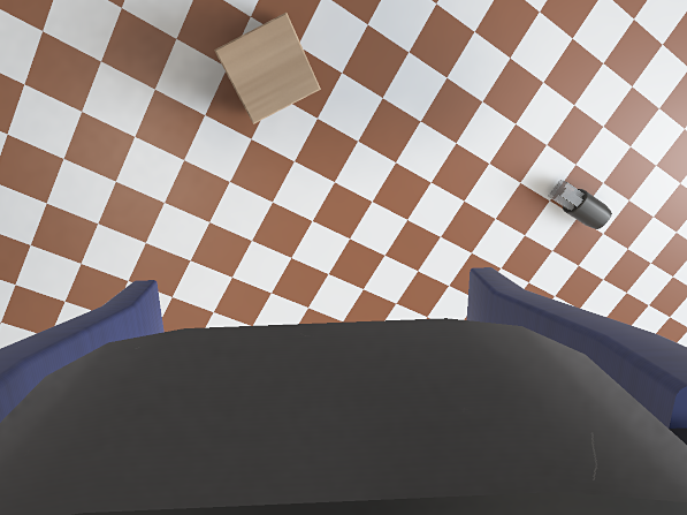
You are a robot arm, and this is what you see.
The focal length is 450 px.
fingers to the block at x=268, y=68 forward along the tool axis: 9 cm.
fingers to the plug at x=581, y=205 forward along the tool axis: 14 cm.
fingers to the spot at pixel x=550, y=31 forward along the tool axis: 14 cm.
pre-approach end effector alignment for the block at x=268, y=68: Left by 2 cm, up by 7 cm.
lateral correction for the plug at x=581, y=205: Right by 16 cm.
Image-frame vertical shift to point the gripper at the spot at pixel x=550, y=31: Up.
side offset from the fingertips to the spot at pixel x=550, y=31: Right by 12 cm.
